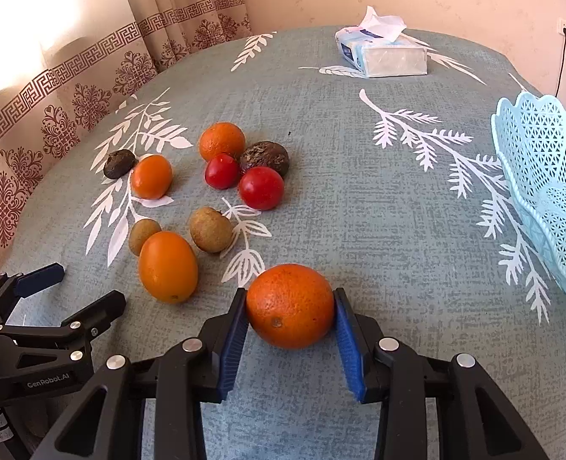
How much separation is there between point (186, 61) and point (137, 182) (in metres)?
0.458

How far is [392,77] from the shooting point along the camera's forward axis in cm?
26.7

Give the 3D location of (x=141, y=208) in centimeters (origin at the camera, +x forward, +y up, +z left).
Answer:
(21.0, 1.9, 12.7)

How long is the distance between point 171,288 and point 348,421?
0.364 ft

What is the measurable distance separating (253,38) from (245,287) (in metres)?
0.535

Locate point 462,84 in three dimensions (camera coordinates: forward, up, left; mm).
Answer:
(239, 188, -229)

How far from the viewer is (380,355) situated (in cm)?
7.1

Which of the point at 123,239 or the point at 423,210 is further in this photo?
the point at 123,239

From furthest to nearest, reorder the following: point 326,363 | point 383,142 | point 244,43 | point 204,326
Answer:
1. point 244,43
2. point 383,142
3. point 326,363
4. point 204,326

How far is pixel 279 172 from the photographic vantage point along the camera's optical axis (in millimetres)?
187

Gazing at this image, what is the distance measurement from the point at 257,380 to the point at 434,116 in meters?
0.257

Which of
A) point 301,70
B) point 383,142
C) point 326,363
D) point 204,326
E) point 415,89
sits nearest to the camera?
point 204,326

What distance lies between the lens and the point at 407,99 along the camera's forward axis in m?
0.225

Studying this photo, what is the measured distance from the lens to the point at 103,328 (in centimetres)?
12.6

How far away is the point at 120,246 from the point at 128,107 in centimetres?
35.9

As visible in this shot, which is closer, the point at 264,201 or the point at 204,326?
the point at 204,326

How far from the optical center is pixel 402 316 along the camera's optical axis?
0.110m

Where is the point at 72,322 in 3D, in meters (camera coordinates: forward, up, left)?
(0.109, -0.054, 0.124)

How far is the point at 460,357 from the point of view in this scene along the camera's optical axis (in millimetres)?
61

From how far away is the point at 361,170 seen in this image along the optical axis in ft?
0.571

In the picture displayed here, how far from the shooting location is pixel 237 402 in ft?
0.341

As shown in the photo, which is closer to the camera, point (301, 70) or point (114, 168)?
point (114, 168)

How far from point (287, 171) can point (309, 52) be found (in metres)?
0.306
